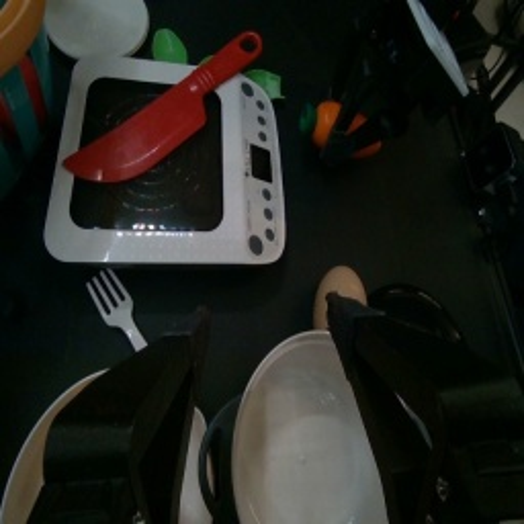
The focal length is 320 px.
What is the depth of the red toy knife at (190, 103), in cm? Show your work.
Real span: about 17.6 cm
Edges: (86, 178), (255, 58)
Span in pixels = sqrt((255 - 86)^2 + (178 - 58)^2) = 207 px
Depth = focal length * real span / span in pixels = 320 * 17.6 / 207 = 27.2 cm
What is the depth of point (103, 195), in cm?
23.9
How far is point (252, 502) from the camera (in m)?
0.221
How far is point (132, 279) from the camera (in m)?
0.259
